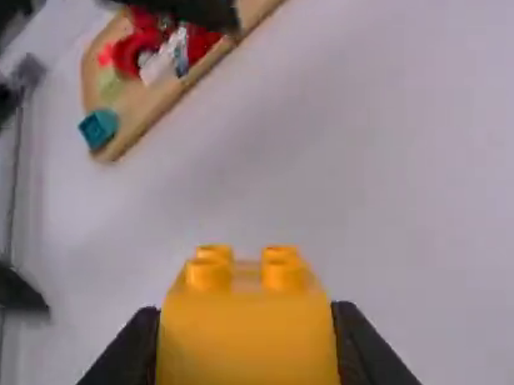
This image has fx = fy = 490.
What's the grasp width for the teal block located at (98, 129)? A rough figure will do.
4 cm

